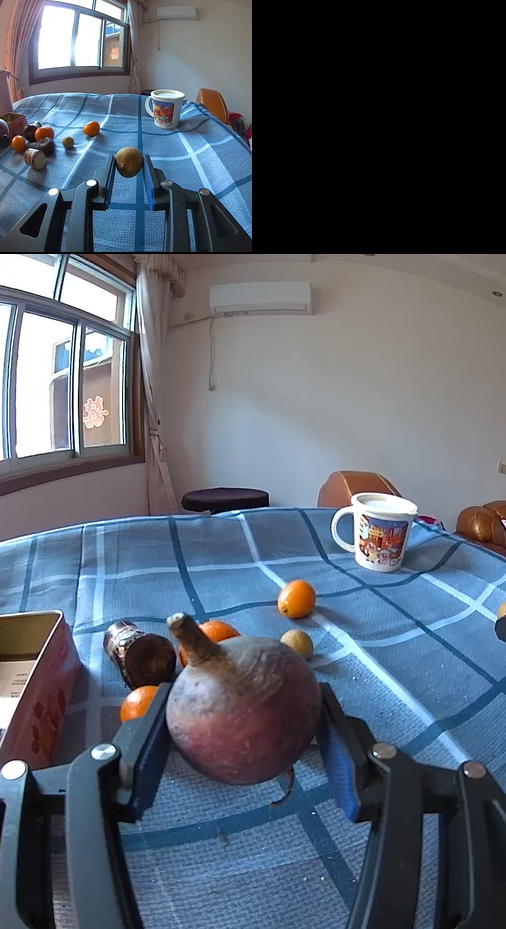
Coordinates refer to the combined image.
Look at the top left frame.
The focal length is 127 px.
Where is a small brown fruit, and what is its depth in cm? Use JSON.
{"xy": [129, 162], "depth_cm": 10.5}
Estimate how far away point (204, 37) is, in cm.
156.5
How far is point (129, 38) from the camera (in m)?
2.032
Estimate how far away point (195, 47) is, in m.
1.749
